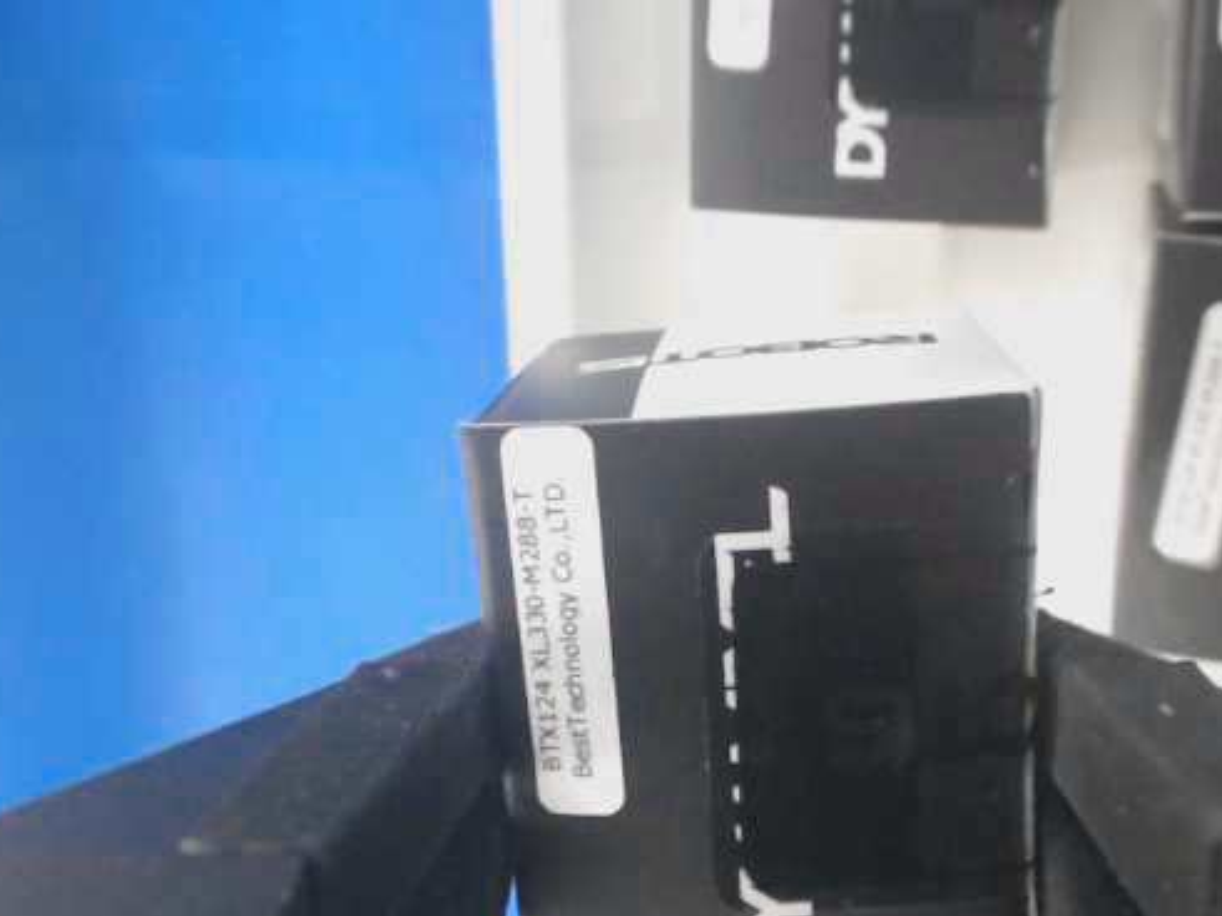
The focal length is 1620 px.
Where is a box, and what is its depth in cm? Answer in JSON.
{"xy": [755, 536], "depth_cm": 12.0}
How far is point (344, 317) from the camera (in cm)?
29.1
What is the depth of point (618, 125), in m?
0.249
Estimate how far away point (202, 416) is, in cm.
30.4
